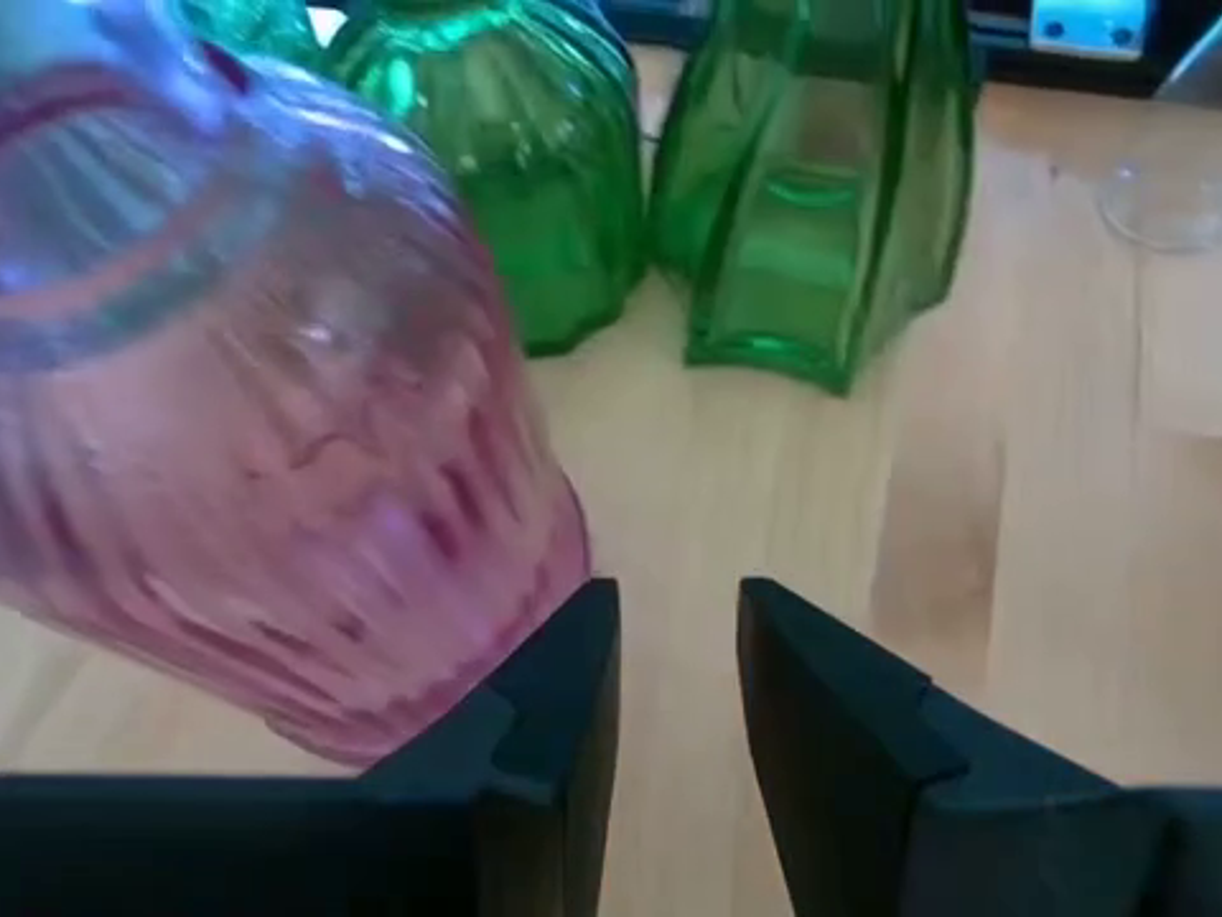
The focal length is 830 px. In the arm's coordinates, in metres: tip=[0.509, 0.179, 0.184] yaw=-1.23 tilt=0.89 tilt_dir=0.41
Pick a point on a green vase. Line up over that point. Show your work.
Green vase: at (813, 149)
Where the gripper would land: (678, 695)
Gap right in the image ≈ 0.029 m
Gap up in the image ≈ 0.084 m
Image right, in the arm's axes = (cos(yaw), sin(yaw)) = (cos(-1.23), sin(-1.23)) = (0.334, -0.942)
Image up, in the arm's axes = (-sin(yaw), cos(yaw)) = (0.942, 0.334)
Move = gap right × image right + gap up × image up = 0.029 × (0.334, -0.942) + 0.084 × (0.942, 0.334) = (0.089, 0.001) m
New position = tip + move = (0.509, 0.179) + (0.089, 0.001) = (0.598, 0.180) m
Length of the move = √(0.089² + 0.001²) = 0.089 m
Lined up already (within 0.02 m)? 0.089 ≥ 0.02, so no
